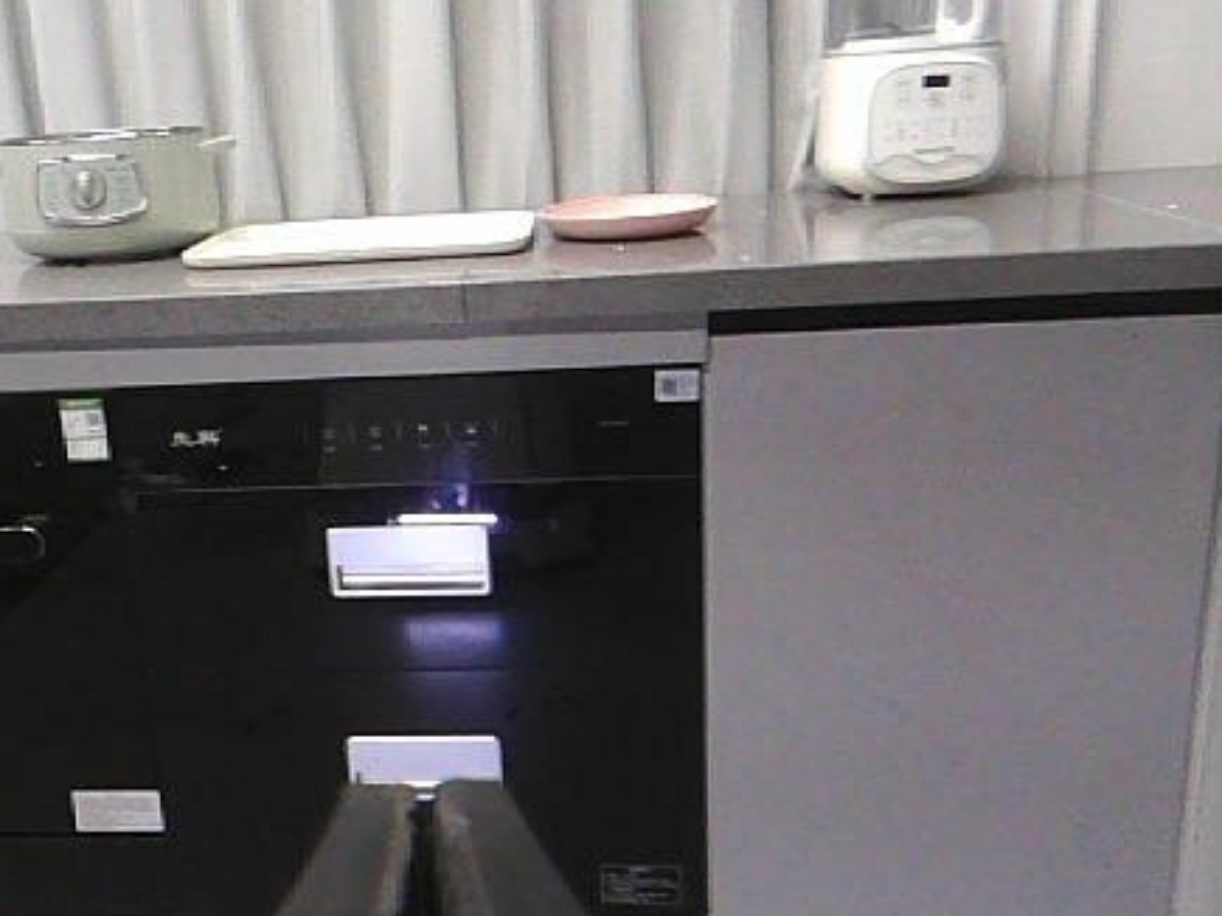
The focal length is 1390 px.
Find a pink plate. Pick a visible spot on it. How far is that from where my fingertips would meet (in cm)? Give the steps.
Where the fingertips would meet: at (427, 880), depth ≈ 12.0 cm
Pink plate: at (611, 214), depth ≈ 161.0 cm
Ahead = object depth − fingertip depth = 161.0 − 12.0 = 149.0 cm
Right of the fingertips ≈ 21.3 cm
Down from the fingertips ≈ -39.9 cm
Distance = √(ahead² + right² + down²) = √(149.0² + 21.3² + (-39.9)²) = 155.7 cm
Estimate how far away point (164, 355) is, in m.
1.367
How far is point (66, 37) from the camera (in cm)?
188.8
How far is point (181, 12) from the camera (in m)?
1.873
